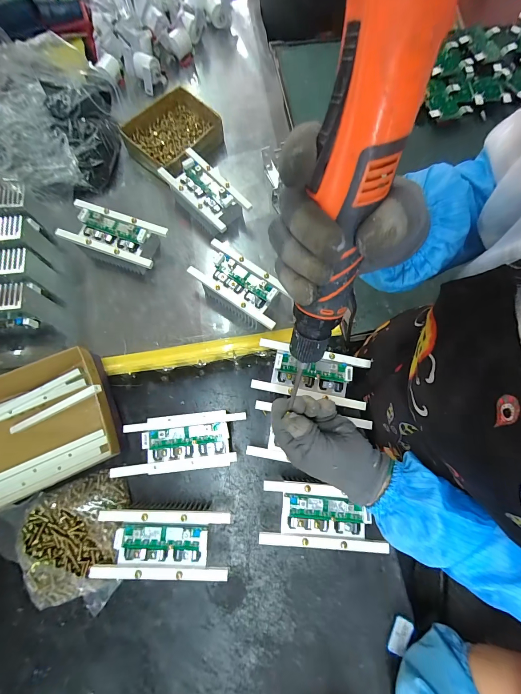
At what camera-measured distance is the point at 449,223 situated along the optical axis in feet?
0.84

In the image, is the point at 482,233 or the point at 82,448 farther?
the point at 82,448

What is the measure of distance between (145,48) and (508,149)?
77.5 centimetres

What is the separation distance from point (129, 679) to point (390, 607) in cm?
39.0

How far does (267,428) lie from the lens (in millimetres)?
507

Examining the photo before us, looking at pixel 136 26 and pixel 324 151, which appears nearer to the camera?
pixel 324 151

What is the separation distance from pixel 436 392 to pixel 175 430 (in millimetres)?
347

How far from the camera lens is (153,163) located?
58.9 cm

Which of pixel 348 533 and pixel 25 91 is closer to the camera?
pixel 348 533

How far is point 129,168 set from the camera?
2.107 feet

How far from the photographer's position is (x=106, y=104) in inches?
22.83

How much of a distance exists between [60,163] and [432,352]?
2.237ft

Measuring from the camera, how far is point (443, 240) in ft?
0.86

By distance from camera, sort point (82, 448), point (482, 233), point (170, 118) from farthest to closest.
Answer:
point (170, 118) > point (82, 448) > point (482, 233)

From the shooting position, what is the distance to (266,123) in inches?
26.43

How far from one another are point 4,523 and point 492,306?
60.9 cm

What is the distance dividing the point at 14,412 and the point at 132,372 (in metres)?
0.18

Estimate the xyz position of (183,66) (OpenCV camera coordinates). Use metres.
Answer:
(-0.183, -0.669, 0.707)

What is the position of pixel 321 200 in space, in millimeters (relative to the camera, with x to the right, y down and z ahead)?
(35, -84, 169)

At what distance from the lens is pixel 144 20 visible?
2.133 ft

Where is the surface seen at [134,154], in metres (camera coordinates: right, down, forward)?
(-0.256, -0.390, 0.601)

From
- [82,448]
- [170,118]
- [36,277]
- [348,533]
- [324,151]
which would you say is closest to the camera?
[324,151]

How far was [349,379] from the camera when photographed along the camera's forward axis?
1.526ft
